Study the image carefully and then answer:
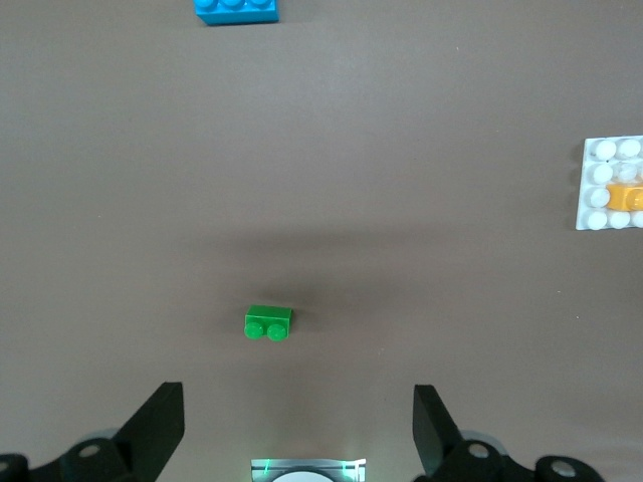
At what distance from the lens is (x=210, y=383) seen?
61.4cm

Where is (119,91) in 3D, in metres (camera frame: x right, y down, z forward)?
(-0.268, -0.200, 0.503)

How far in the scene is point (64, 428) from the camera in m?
0.634

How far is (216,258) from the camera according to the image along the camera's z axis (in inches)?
22.09

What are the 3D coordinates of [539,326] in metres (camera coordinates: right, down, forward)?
(0.328, 0.125, 0.591)

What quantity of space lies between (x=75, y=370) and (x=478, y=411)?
64.7 centimetres

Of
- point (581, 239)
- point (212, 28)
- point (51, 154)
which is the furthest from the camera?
point (581, 239)

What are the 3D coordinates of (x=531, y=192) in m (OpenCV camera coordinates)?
(0.289, -0.074, 0.539)

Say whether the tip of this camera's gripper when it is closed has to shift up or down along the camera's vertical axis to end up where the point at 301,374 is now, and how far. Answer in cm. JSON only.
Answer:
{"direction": "down", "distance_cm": 14.0}

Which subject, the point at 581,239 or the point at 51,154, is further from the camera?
the point at 581,239

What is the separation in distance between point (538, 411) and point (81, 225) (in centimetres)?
75.9

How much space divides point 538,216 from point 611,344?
0.815ft

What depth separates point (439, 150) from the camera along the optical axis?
0.524 m

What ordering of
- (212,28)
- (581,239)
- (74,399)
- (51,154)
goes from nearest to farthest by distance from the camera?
(212,28) → (51,154) → (581,239) → (74,399)

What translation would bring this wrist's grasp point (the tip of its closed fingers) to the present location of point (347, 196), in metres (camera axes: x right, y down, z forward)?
(0.041, -0.130, 0.375)

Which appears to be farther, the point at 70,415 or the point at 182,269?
the point at 70,415

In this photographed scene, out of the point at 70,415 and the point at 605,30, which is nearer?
the point at 605,30

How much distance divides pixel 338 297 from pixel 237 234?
0.173 m

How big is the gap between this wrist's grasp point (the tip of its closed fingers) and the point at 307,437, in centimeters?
54.2

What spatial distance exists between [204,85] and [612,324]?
2.253 feet

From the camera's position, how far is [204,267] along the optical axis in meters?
0.565

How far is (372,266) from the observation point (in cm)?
56.6

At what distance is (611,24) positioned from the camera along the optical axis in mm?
485

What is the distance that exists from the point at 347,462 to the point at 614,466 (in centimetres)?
45.4

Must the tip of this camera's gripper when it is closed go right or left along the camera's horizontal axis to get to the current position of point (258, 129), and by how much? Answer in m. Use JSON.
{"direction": "left", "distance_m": 0.077}

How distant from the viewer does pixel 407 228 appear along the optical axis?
551 mm

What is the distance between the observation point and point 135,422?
0.140 m
